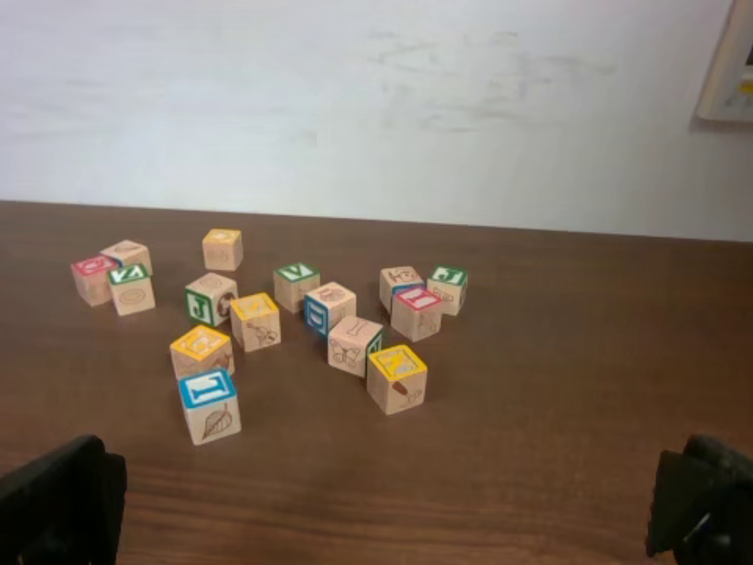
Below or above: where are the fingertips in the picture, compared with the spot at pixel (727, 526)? above
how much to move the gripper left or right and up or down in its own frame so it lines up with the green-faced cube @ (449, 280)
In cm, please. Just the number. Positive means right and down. [7.2, 11.0]
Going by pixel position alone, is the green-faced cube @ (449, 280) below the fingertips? no
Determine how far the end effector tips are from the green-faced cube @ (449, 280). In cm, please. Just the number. 35.3
